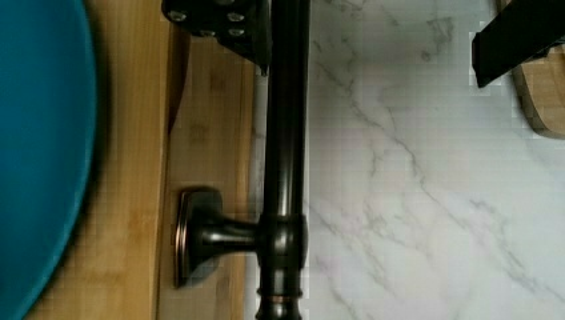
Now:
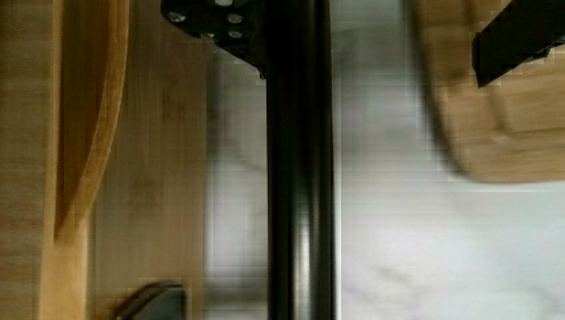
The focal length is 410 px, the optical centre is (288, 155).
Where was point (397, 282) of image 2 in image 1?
[486, 213]
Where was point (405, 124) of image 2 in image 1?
[495, 92]
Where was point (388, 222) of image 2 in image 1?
[479, 168]
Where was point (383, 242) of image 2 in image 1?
[475, 183]
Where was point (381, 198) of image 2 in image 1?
[474, 149]
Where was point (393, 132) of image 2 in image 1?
[485, 98]
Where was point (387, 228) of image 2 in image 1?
[478, 173]
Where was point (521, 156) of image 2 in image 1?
out of view
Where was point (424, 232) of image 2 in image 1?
[509, 176]
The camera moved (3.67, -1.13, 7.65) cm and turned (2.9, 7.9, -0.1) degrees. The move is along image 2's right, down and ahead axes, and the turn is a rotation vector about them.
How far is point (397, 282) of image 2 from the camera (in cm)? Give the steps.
In image 1: (486, 213)
Lens distortion: small
Without the rotation = (486, 213) rotated by (-2.9, -7.9, 0.1) degrees = (421, 231)
Parallax in y = 231 - 282 = -51 px
Pixels from centre = 231 - 155 = 76 px
Depth = (focal length · move down - pixels from centre · move ahead) / parallax = (410 · (-1.13) - 76 · 7.65) / (-51) = (-463.3 - 581.4) / (-51) = -1044.7 / (-51) = 20.5 cm
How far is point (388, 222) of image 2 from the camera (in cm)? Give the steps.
In image 1: (479, 168)
Lens distortion: small
Without the rotation = (479, 168) rotated by (-2.9, -7.9, 0.1) degrees = (414, 188)
Parallax in y = 188 - 222 = -34 px
Pixels from centre = 188 - 155 = 33 px
Depth = (focal length · move down - pixels from centre · move ahead) / parallax = (410 · (-1.13) - 33 · 7.65) / (-34) = (-463.3 - 252.45) / (-34) = -715.75 / (-34) = 21.1 cm
